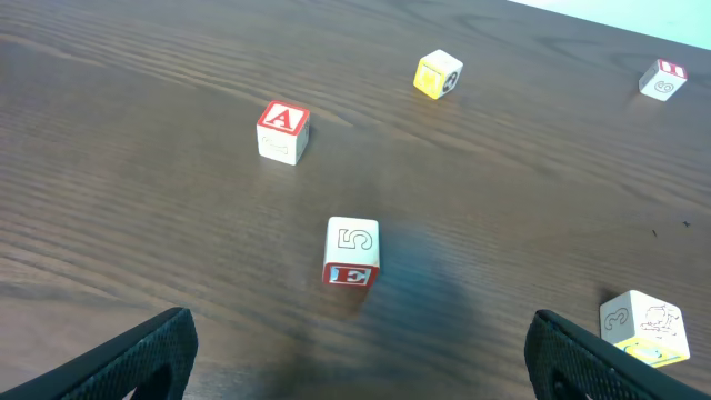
Prompt: To bring the camera into contact with one of the drawing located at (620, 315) or the cube located at (438, 72), which needs more travel?
Response: the cube

Prompt: Suppose the drawing gets packed so it sits right over the cube located at (438, 72). In the photo, does the drawing move left or right?
Response: left

Prompt: If this photo were flipped top-to-bottom, on which side would the drawing appear, right or left?
Response: right

Prompt: Suppose you skip the drawing except when it is farther from the camera than the cube located at (438, 72). Do you skip the drawing?
Response: yes

Prompt: Relative to the gripper in the camera image, which side does the cube located at (438, 72) leave unoccupied, right or left?
Response: left

Prompt: If the photo were flipped upside down, which of the cube located at (438, 72) or the drawing would end up nearer the bottom edge?
Response: the cube

